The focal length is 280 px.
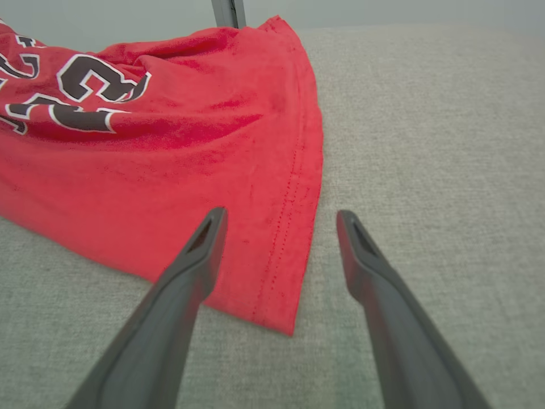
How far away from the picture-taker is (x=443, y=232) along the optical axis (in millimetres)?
134

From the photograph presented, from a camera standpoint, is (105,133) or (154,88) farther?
(154,88)

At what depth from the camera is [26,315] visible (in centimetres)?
12.8

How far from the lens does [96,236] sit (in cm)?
14.5

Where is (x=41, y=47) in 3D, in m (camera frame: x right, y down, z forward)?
(-0.180, -0.122, 0.211)

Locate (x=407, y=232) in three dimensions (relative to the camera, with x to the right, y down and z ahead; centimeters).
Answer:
(6.7, 1.4, 13.5)

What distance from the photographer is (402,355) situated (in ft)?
0.199

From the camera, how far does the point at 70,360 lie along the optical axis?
116mm

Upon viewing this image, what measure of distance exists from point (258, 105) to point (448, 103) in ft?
0.465

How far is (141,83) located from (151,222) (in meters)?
0.128

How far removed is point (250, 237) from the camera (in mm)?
137

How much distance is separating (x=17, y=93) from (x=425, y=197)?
10.82 inches

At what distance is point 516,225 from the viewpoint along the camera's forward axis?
5.17 inches

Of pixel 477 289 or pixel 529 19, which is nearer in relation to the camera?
pixel 477 289

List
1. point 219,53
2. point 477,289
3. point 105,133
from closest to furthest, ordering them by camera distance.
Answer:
1. point 477,289
2. point 105,133
3. point 219,53

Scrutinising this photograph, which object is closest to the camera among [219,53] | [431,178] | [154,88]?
[431,178]

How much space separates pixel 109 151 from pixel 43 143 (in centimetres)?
5.2

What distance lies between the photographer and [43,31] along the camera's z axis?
612 mm

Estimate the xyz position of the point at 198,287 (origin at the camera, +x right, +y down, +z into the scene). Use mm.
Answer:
(-21, 23, 78)

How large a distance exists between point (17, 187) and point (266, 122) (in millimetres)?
157

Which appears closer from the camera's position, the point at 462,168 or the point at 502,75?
the point at 462,168

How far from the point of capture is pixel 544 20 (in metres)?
0.519

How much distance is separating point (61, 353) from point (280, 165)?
13.5 cm
